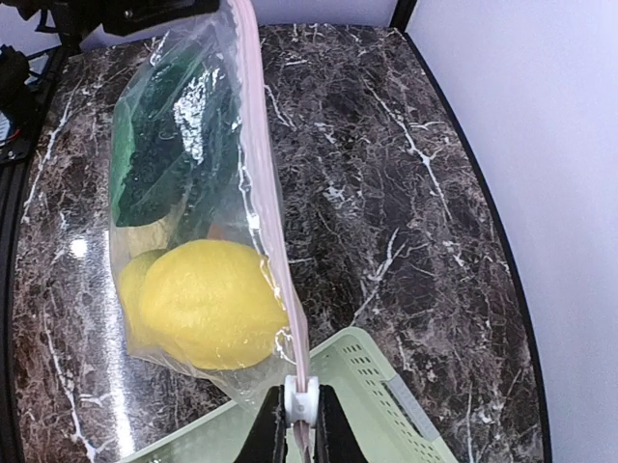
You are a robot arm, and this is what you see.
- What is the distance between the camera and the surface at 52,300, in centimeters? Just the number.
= 33.4
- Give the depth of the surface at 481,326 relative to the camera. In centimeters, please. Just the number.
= 38.3
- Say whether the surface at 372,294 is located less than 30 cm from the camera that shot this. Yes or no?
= No.
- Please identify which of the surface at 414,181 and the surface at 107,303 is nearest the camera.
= surface at 107,303
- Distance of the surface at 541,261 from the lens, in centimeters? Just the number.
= 38.7
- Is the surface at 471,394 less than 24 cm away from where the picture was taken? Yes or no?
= No.
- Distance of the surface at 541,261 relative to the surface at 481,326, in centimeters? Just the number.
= 13.4
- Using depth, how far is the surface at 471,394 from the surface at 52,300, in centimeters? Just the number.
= 54.7
